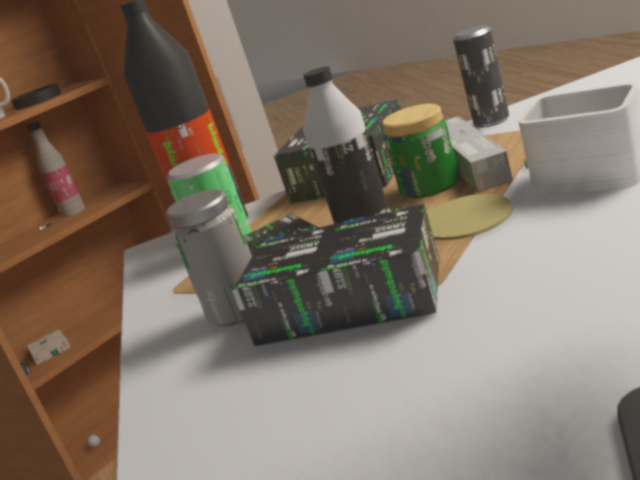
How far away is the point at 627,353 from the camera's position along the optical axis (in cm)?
53.7

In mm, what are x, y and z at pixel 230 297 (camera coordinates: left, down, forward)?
(87, 56, 750)

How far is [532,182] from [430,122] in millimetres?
137

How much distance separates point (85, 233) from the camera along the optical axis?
1.968 m

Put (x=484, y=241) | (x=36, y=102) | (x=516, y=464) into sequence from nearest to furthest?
(x=516, y=464), (x=484, y=241), (x=36, y=102)

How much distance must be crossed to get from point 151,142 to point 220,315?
0.334 metres

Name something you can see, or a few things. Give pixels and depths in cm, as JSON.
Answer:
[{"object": "bottle", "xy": [341, 151], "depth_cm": 82.5}]

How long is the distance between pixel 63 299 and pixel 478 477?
1.639 metres

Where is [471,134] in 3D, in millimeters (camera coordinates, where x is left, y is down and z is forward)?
(-188, -131, 956)

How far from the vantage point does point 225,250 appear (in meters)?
0.736

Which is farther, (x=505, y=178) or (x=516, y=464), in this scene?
(x=505, y=178)

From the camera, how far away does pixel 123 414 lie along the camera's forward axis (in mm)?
674

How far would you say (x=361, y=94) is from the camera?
471.1 cm

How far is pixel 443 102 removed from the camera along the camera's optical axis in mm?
3959

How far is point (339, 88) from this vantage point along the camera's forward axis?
199.77 inches

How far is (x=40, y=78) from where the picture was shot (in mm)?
1863

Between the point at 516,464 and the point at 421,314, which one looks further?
the point at 421,314

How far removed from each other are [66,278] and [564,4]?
3.365 m
